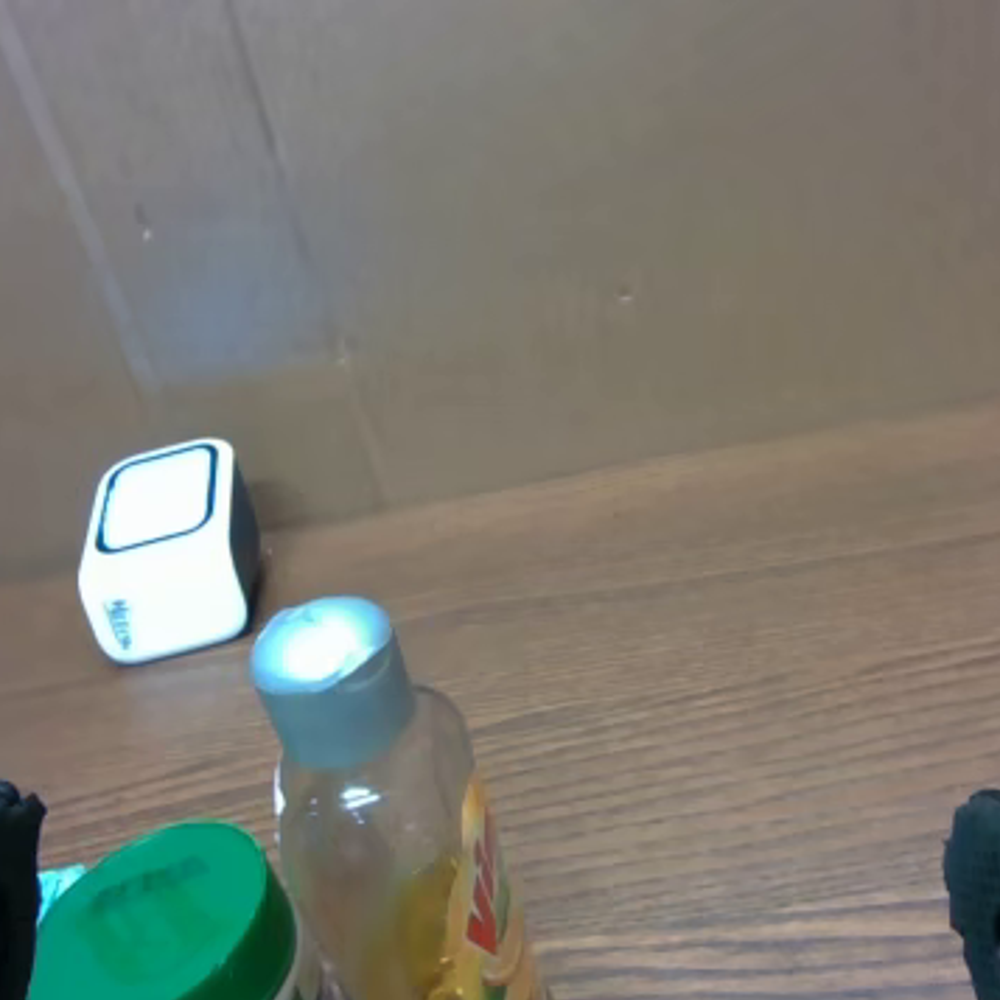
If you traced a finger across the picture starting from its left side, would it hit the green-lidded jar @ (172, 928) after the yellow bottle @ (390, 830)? no
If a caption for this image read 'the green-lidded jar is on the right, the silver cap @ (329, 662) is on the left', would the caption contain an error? yes
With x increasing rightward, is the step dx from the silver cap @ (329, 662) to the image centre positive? yes
